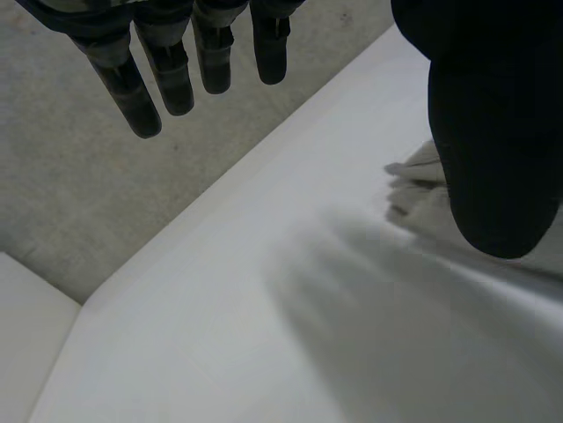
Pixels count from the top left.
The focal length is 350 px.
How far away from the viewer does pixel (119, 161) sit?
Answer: It's roughly 25.3 inches from the lens.
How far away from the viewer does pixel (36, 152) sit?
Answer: It's roughly 23.6 inches from the lens.
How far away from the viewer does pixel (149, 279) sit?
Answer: It's roughly 19.7 inches from the lens.
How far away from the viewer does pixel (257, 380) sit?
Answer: It's roughly 8.4 inches from the lens.
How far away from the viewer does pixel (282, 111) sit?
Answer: It's roughly 27.6 inches from the lens.
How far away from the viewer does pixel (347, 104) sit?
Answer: It's roughly 19.6 inches from the lens.
